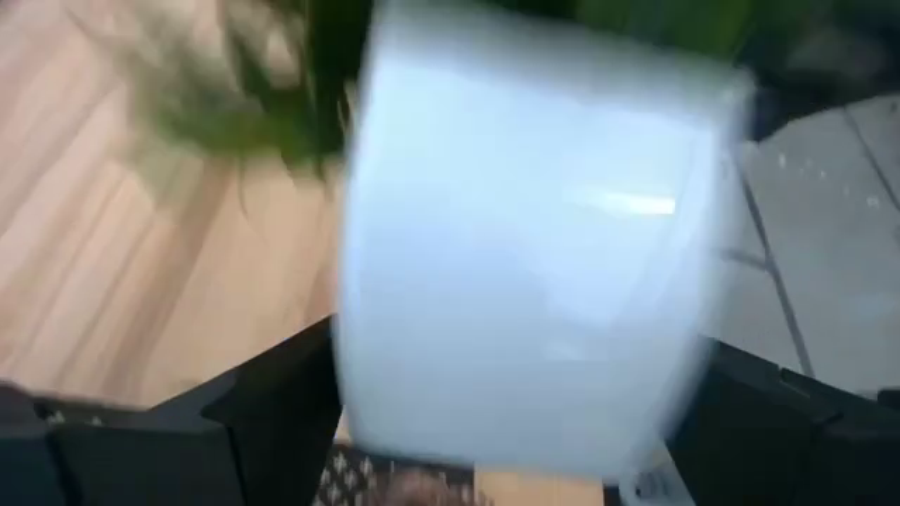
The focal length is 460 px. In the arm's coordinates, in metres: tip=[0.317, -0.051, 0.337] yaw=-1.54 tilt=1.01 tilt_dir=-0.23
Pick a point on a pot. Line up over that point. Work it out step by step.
Pot: at (529, 241)
Going straight down, the gripper lands at: (495, 337)
Offset right in the image ≈ -0.008 m, ignoring height (the point only appears right of the landing spot because of the viewpoint)
Offset up in the image ≈ 0.005 m
Image right, in the arm's axes = (cos(yaw), sin(yaw)) = (cos(-1.54), sin(-1.54)) = (0.031, -1.000)
Image up, in the arm's axes = (-sin(yaw), cos(yaw)) = (1.000, 0.031)
Move = offset right * image right + offset up * image up = -0.008 * (0.031, -1.000) + 0.005 * (1.000, 0.031) = (0.005, 0.008) m
Goal = tip + move = (0.317, -0.051) + (0.005, 0.008) = (0.322, -0.043) m
Distance to move = sqrt(0.005^2 + 0.008^2) = 0.009 m
Lined up to begin with (within 0.02 m)? 0.009 < 0.02, so yes
